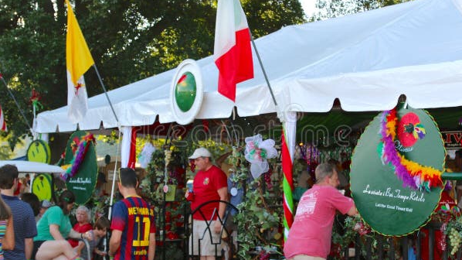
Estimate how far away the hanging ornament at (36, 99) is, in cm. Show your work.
Endpoints: (33, 88), (38, 110)
True size ≈ 40.4 cm
Size in pixels = √((38 − 33)² + (110 − 88)²) = 23 px
Focal length ≈ 600 px
Depth = focal length × true size ÷ size in pixels = 600 × 40.4 ÷ 23 = 1053.9 cm
